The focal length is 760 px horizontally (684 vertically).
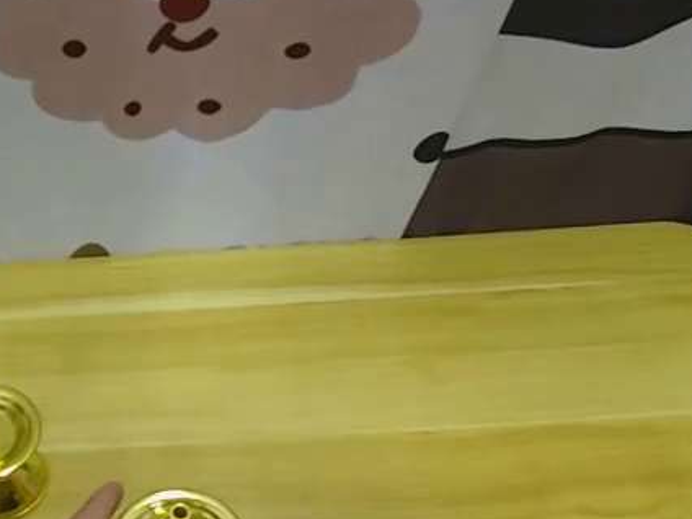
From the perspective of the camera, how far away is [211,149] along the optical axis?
56.1 centimetres

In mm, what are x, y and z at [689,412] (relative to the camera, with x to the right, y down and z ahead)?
(232, 122, 632)

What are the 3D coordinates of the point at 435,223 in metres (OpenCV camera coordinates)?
(0.070, -0.033, 0.699)

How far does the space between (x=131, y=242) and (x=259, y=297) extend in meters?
0.119

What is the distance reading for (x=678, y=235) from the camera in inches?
29.48

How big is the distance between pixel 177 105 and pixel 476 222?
0.298 meters

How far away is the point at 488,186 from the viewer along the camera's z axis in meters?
0.692

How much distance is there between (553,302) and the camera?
67.9cm

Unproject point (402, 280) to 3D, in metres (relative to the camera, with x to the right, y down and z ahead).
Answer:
(0.042, 0.019, 0.663)

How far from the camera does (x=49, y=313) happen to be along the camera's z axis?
22.23 inches

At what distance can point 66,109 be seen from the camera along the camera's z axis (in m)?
0.490

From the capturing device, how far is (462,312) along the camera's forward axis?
2.137 feet

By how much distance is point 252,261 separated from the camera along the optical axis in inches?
25.46

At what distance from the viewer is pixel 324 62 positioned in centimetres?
52.0
